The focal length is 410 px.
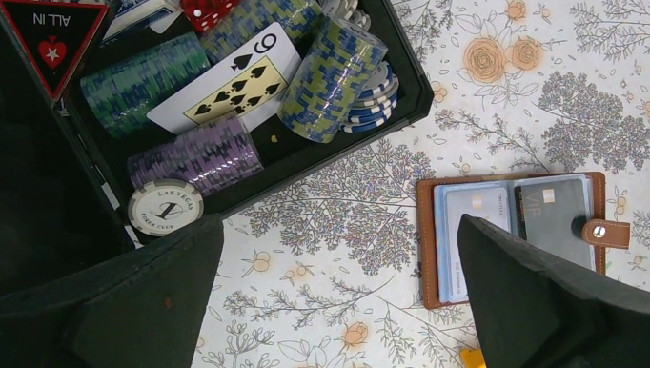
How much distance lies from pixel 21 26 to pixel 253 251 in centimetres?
19.1

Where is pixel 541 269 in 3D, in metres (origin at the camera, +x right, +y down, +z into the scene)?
(0.049, 0.019, 0.090)

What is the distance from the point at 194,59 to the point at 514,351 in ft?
0.687

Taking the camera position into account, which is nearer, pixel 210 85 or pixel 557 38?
pixel 210 85

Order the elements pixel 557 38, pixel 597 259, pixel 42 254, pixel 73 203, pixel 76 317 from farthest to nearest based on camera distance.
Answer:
pixel 557 38 > pixel 597 259 > pixel 73 203 > pixel 42 254 > pixel 76 317

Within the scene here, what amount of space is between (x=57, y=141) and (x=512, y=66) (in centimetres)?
33.6

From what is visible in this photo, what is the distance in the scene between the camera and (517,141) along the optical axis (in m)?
0.342

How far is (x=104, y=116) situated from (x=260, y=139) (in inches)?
3.61

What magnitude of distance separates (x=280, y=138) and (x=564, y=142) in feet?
0.835

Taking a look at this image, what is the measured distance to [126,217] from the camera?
0.242 metres

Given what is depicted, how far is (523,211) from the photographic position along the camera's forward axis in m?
0.328

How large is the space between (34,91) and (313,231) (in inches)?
7.56

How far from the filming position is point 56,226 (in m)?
0.222

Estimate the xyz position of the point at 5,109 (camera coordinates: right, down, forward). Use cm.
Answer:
(-16.9, -4.0, 22.4)

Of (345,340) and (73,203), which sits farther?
(345,340)

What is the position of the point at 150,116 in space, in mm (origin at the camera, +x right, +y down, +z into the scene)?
(-95, -37, 227)

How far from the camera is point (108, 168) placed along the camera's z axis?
0.239 metres

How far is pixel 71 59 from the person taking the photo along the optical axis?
0.224 meters

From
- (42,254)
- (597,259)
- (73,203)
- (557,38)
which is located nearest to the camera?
(42,254)

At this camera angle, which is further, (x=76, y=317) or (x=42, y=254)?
(x=42, y=254)

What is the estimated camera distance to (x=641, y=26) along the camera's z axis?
0.363 metres

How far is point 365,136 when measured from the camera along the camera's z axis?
0.266m

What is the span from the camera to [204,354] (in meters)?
0.304
